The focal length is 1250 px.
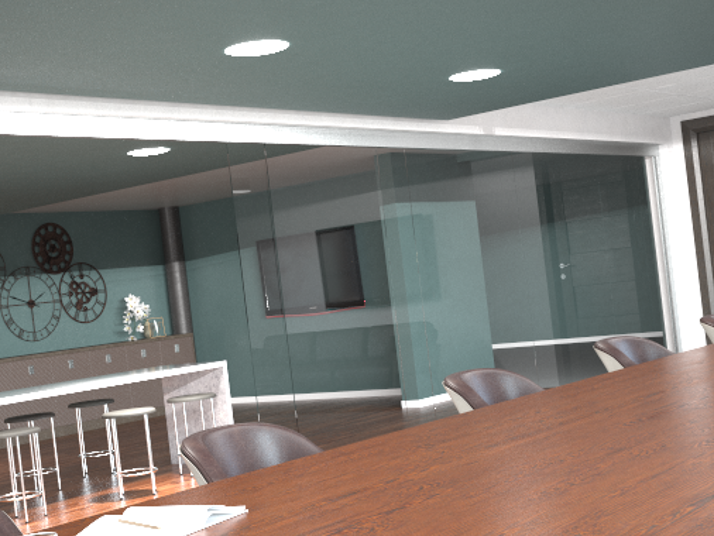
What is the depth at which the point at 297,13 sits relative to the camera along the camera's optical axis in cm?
428

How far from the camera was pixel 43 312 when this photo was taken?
12484 millimetres

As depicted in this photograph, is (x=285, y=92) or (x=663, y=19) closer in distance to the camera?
(x=663, y=19)

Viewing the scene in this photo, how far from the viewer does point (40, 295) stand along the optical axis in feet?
40.9

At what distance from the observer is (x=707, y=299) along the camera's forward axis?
10.4 metres

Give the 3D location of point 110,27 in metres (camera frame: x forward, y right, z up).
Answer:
(4.15, -0.82, 0.80)

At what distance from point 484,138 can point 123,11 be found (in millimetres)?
4506

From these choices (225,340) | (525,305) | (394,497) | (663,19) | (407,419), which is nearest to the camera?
(394,497)

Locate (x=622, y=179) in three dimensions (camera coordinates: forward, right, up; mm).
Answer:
(9838, 2075, 686)

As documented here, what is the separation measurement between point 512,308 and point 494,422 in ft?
17.2

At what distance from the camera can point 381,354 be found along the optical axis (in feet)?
23.2

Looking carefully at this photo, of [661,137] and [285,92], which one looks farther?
[661,137]

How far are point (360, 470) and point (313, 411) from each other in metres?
4.03

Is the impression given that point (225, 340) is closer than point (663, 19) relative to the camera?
No

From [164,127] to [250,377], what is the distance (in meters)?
7.79

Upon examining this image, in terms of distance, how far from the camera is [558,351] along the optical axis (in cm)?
872

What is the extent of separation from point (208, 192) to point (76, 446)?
10.0 feet

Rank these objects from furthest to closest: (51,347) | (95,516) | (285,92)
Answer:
(51,347) → (285,92) → (95,516)

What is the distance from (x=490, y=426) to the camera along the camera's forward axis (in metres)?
3.02

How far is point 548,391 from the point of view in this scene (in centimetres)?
372

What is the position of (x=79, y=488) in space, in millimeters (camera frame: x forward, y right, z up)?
(8053, -1800, -1434)

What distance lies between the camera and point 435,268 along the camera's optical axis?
7.60 m

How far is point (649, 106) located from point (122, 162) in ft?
13.5
